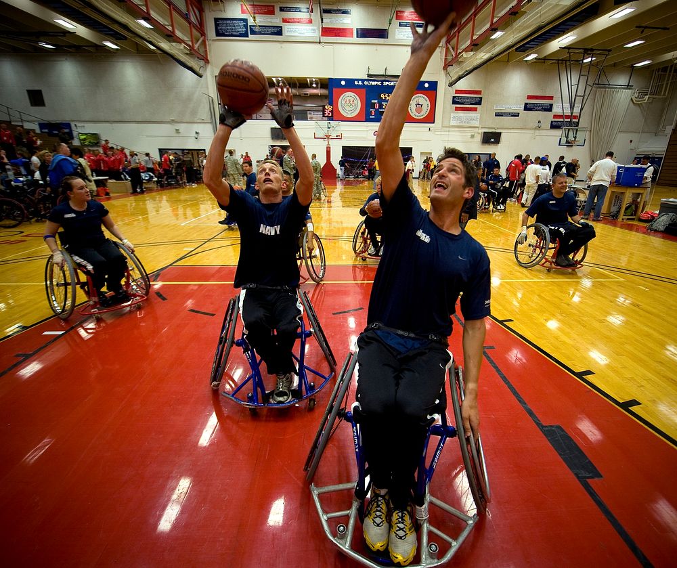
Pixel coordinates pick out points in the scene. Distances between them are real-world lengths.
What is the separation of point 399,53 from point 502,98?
6951 millimetres

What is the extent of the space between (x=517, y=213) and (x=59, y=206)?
12511 millimetres

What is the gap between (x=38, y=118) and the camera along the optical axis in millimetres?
19531

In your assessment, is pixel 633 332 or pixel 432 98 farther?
pixel 432 98

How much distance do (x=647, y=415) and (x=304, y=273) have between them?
437 centimetres

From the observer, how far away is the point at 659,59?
687 inches

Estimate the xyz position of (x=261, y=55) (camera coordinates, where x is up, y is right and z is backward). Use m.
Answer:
(13.42, -4.52, -18.83)

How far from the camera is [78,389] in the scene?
2.63 meters

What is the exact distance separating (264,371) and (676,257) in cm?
817

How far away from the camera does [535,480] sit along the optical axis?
6.22 feet

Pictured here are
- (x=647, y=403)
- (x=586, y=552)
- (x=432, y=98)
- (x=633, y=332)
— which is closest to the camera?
(x=586, y=552)

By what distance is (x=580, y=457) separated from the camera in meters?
2.04

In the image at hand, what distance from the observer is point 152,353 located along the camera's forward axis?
3.12 m

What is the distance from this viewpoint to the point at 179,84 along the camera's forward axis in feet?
63.3

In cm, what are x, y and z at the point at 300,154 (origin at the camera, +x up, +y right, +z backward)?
(89, -26, -219)

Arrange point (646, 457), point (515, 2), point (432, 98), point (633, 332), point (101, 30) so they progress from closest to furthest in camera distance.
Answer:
point (646, 457)
point (633, 332)
point (515, 2)
point (101, 30)
point (432, 98)

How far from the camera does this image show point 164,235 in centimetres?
764

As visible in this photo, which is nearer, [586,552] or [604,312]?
[586,552]

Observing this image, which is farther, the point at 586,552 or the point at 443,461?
the point at 443,461

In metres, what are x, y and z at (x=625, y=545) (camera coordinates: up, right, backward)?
(-1.27, 1.40, -1.56)

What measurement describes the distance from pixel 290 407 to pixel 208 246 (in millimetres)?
5240

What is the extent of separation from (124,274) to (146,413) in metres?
2.25

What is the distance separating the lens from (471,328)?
1.62 meters
